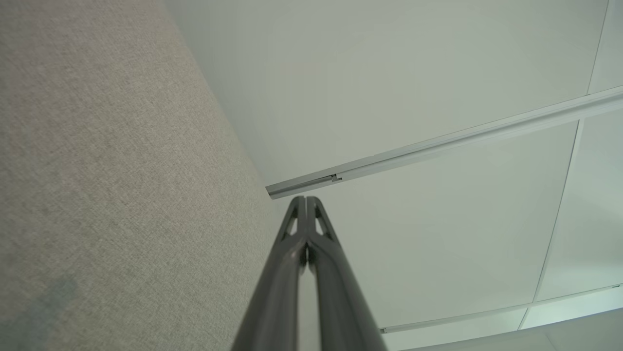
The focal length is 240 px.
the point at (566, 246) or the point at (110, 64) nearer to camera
The point at (110, 64)
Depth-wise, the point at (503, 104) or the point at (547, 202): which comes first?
The point at (503, 104)
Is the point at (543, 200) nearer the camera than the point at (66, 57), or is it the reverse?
The point at (66, 57)
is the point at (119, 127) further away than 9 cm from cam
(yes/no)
Yes
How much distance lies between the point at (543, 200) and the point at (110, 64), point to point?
125.6 cm
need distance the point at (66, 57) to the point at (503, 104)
90.1 cm
